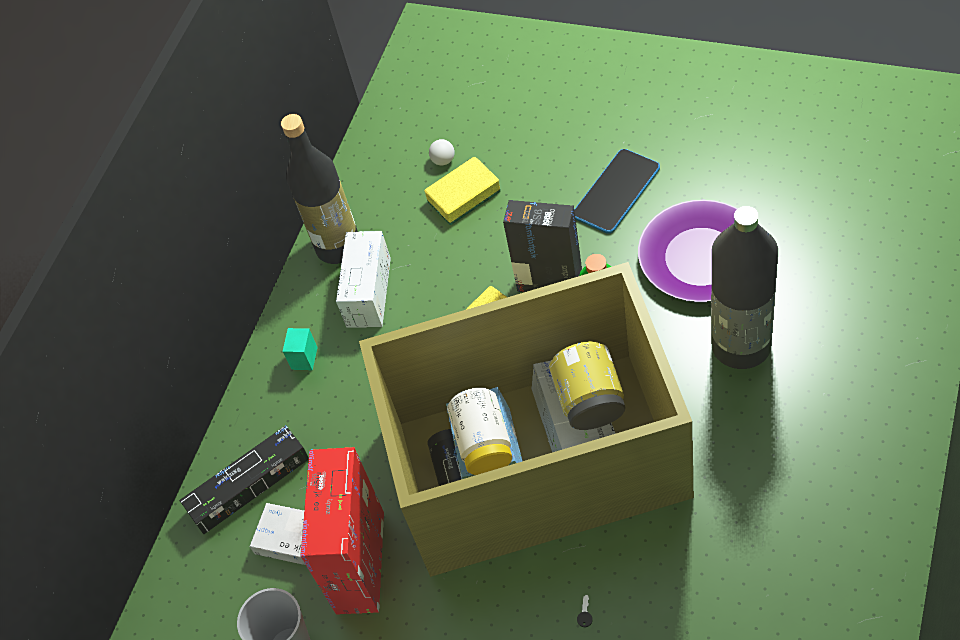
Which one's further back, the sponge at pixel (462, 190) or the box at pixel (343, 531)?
sponge
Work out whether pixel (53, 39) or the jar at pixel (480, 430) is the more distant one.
pixel (53, 39)
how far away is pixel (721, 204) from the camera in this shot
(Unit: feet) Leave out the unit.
7.0
